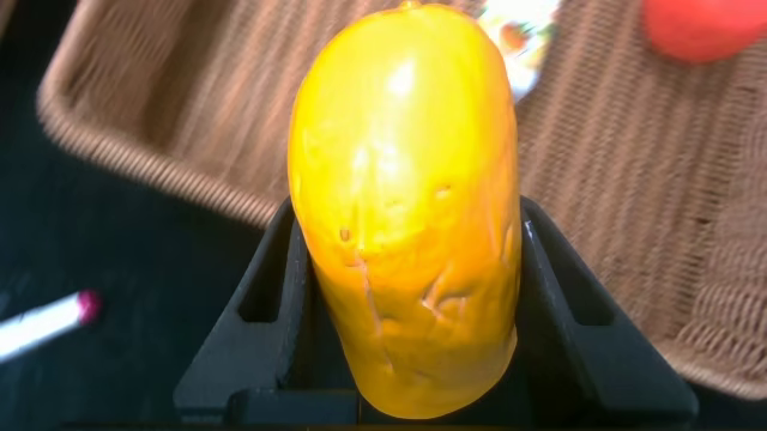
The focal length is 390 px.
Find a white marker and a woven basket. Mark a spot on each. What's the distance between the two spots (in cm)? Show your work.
White marker: pixel (49, 321), depth ≈ 22.7 cm
Woven basket: pixel (176, 72), depth ≈ 24.3 cm
Difference across the image ≈ 16.7 cm
Depth difference = 24.3 - 22.7 = 1.6 cm
Straight-line distance = √(difference across the image² + depth difference²) = √(16.7² + 1.6²) = 16.8 cm
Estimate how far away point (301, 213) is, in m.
0.103
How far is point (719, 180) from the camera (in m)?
0.269
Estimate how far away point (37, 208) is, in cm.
23.9
